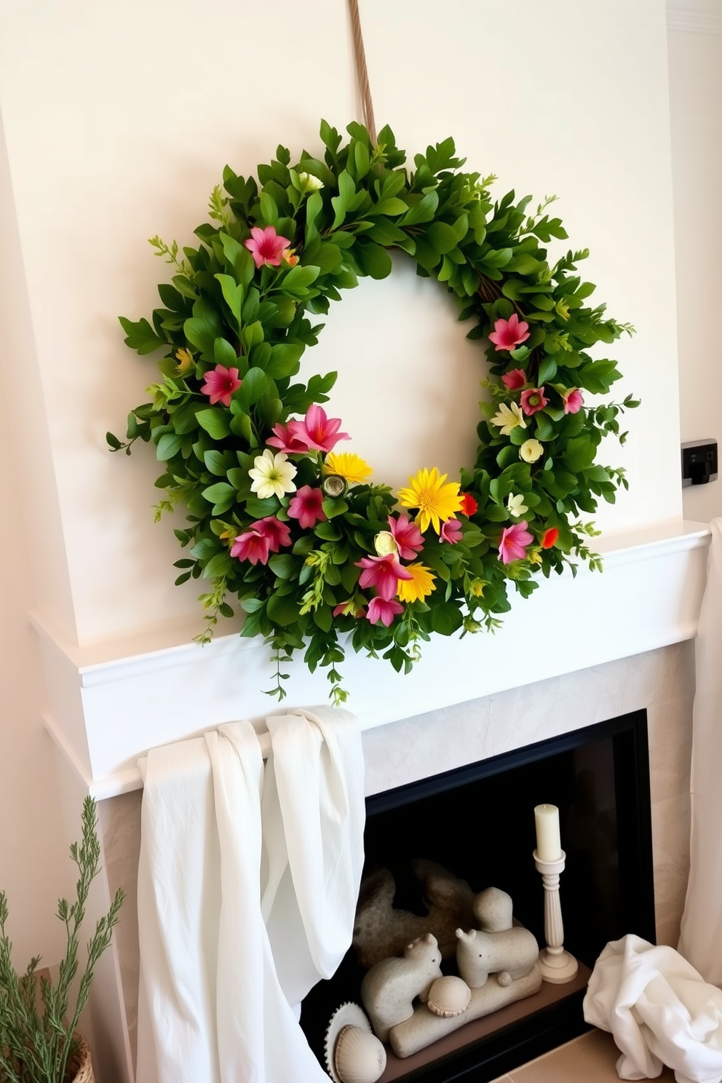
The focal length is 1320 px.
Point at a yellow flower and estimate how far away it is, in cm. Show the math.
Position in the image: (431, 498)
Edge pixels: (409, 482), (453, 514)
Size in the image = √((453 - 409)² + (514 - 482)²) = 54 px
Physical size ≈ 7.1 cm
Depth = focal length × physical size / size in the image = 1320 × 7.1 / 54 = 173.6 cm
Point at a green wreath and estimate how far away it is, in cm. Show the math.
Position in the image: (289, 442)
Edge pixels: (341, 698), (359, 126)
Size in the image = √((359 - 341)² + (698 - 126)²) = 572 px
Physical size ≈ 74.2 cm
Depth = focal length × physical size / size in the image = 1320 × 74.2 / 572 = 171.2 cm
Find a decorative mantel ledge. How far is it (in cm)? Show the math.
Position in the image: (448, 672)
Edge pixels: (48, 727), (702, 592)
Size in the image = √((702 - 48)² + (727 - 592)²) = 668 px
Physical size ≈ 94.2 cm
Depth = focal length × physical size / size in the image = 1320 × 94.2 / 668 = 186.1 cm
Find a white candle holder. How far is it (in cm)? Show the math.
Position in the image: (554, 925)
Edge pixels: (549, 861), (559, 985)
Size in the image = √((559 - 549)² + (985 - 861)²) = 124 px
Physical size ≈ 20.4 cm
Depth = focal length × physical size / size in the image = 1320 × 20.4 / 124 = 217.2 cm
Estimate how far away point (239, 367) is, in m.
1.644
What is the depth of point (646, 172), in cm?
204.6
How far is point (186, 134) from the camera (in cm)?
171.0
